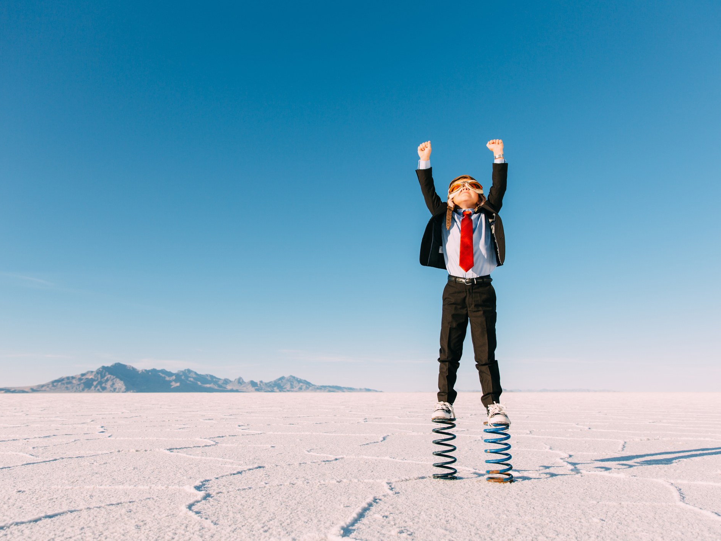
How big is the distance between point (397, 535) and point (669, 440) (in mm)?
3421

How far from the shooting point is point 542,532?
4.42 feet

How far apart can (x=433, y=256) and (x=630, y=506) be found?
1.43m

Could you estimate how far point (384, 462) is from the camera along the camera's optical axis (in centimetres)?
250

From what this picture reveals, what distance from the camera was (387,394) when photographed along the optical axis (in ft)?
58.6

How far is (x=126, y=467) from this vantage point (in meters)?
2.39

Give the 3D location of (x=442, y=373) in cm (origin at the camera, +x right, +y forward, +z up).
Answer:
(45, 227, -55)

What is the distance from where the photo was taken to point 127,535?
1.36 m

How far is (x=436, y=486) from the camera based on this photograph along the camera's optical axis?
76.6 inches

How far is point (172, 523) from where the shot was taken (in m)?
1.46

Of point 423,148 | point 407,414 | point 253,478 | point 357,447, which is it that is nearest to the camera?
point 253,478

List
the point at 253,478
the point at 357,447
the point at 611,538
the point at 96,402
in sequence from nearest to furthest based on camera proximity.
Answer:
the point at 611,538
the point at 253,478
the point at 357,447
the point at 96,402

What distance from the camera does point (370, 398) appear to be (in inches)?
488

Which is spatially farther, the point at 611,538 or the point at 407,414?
the point at 407,414

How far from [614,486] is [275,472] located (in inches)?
65.3

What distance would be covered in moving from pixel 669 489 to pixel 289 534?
5.66ft

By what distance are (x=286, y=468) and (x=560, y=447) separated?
2.07 m

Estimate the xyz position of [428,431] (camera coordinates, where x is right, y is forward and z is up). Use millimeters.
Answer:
(668, 4093, -1562)

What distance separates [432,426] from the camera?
176 inches

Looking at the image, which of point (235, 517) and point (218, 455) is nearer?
point (235, 517)

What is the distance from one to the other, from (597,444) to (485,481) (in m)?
1.81

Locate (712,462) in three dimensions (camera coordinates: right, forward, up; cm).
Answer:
(216, 251, -118)
